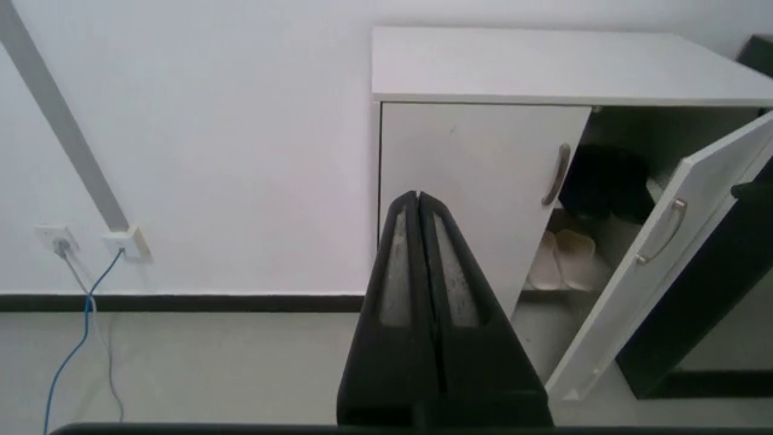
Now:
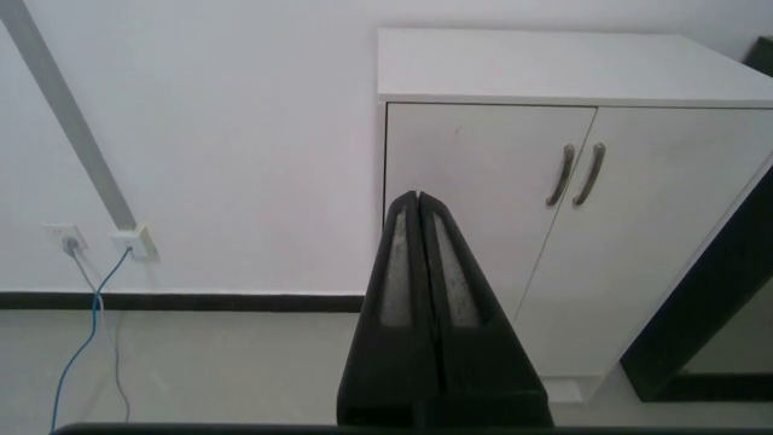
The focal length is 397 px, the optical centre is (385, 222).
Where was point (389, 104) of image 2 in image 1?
[384, 104]
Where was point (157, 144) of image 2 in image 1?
[149, 144]
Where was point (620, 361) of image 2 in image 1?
[615, 360]
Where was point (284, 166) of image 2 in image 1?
[278, 166]
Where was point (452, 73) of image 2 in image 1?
[447, 72]
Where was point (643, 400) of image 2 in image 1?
[638, 398]
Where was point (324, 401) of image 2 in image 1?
[322, 402]
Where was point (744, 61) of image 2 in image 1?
[738, 59]
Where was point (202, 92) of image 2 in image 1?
[194, 91]
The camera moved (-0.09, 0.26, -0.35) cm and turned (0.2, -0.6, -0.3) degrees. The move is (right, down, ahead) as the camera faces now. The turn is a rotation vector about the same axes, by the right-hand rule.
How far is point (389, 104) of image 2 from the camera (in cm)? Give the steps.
Same point in image 1: (384, 104)
Lens distortion: small
Without the rotation = (384, 104) rotated by (-0.2, 0.6, 0.3) degrees = (389, 106)
Shift in y = 106 - 104 = 2 px, too small to triangulate
Estimated depth: about 36.1 cm
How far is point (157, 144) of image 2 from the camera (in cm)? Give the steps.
Same point in image 1: (149, 144)
Lens distortion: small
Without the rotation = (149, 144) rotated by (-0.2, 0.6, 0.3) degrees = (155, 145)
Shift in x = 155 - 157 = -2 px, too small to triangulate
Estimated depth: about 64.8 cm
